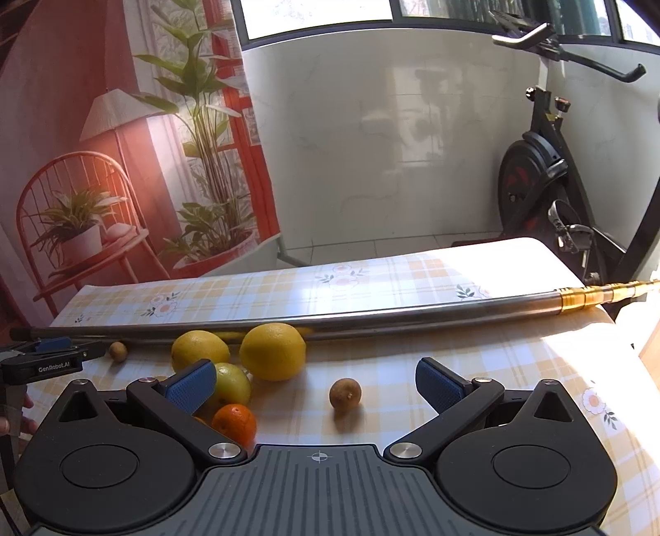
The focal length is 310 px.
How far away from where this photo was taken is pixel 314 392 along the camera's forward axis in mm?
274

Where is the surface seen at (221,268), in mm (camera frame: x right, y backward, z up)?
(-353, -1113, 73)

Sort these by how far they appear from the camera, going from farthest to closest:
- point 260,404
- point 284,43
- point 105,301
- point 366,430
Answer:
point 284,43
point 105,301
point 260,404
point 366,430

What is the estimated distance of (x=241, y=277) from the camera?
1.539 ft

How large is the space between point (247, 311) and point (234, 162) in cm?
79.8

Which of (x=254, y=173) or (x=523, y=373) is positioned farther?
(x=254, y=173)

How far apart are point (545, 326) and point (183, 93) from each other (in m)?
1.080

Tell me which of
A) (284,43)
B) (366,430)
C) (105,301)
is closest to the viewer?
(366,430)

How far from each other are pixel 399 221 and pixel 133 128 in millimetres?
1171

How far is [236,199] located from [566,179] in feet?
3.696

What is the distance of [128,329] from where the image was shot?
35.5cm

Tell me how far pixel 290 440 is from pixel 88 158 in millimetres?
929

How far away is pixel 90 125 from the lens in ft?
2.041

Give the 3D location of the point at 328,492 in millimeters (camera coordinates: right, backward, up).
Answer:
(2, -47, -37)

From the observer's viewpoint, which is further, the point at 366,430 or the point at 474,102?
the point at 474,102

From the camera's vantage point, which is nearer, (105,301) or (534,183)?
(105,301)

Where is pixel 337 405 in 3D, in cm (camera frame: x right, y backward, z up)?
(1.7, -24.3, -9.7)

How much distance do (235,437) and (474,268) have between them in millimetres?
356

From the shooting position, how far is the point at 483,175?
47.32 inches

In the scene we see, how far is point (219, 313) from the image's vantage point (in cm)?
39.8

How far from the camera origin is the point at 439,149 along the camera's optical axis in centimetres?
117.4

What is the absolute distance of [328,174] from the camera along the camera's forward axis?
1280 millimetres

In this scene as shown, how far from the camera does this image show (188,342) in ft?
0.911
